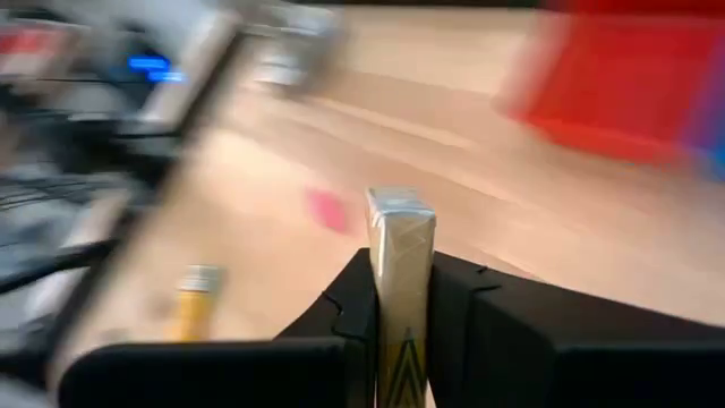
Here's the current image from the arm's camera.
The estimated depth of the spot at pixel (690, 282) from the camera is 229 millimetres.
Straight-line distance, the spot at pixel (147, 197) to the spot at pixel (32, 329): 306 millimetres.
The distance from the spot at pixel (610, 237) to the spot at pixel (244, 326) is 360 millimetres.
